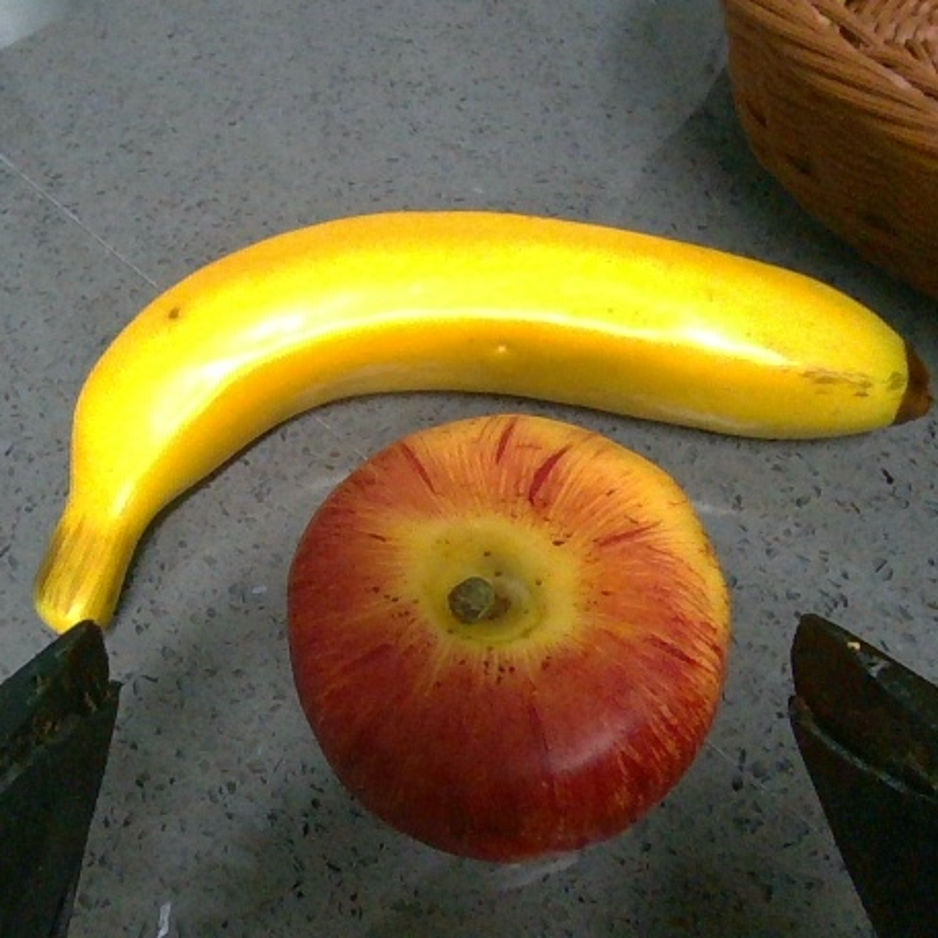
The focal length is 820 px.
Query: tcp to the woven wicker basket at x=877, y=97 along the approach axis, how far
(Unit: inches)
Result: 3.8
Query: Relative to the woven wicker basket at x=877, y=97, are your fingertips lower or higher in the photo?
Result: lower
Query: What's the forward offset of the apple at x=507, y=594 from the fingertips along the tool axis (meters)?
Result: 0.013
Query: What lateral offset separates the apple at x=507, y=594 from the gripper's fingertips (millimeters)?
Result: right 12
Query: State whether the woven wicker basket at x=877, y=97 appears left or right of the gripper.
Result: right
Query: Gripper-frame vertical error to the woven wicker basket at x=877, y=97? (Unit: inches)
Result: up 2.0
